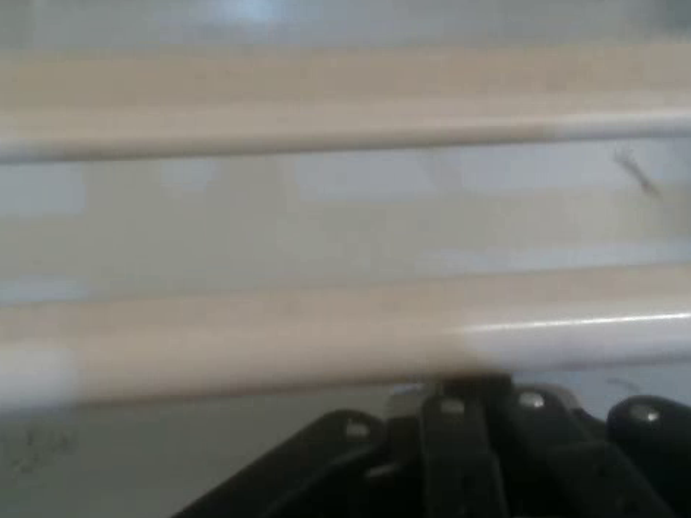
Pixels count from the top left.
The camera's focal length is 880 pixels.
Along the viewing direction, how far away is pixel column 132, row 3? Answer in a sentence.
It's roughly 35.4 cm from the lens.
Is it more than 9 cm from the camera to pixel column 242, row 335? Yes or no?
yes
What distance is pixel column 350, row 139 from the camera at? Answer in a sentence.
Its depth is about 14.6 cm.
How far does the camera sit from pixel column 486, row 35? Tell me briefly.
Roughly 37.1 cm.
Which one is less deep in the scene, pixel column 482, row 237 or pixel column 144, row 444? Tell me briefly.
Looks like pixel column 144, row 444.
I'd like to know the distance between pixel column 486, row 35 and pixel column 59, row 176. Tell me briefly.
Roughly 18.3 cm.
